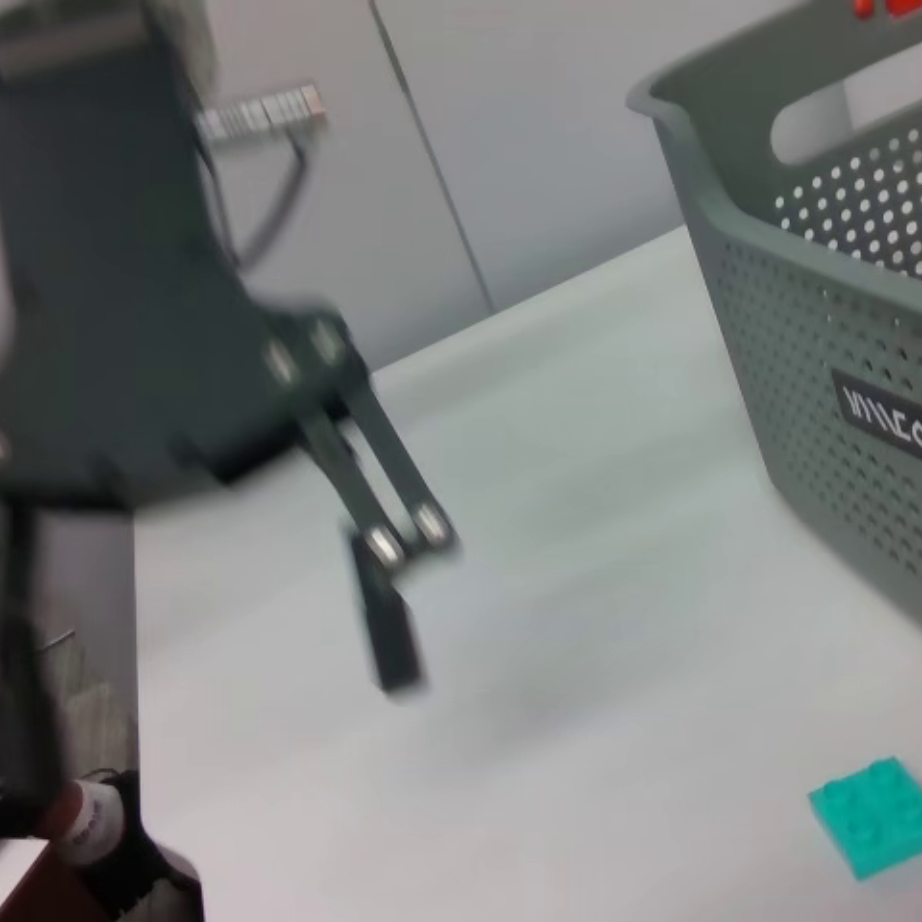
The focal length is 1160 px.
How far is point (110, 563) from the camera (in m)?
0.886
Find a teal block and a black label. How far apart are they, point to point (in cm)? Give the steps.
Teal block: at (876, 817), depth ≈ 36.6 cm
Black label: at (888, 415), depth ≈ 37.0 cm
Difference across the image ≈ 12.6 cm
Depth difference = 37.0 - 36.6 = 0.4 cm
Total distance = √(difference across the image² + depth difference²) = √(12.6² + 0.4²) = 12.6 cm
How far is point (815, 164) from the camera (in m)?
0.520
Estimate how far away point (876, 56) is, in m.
0.512
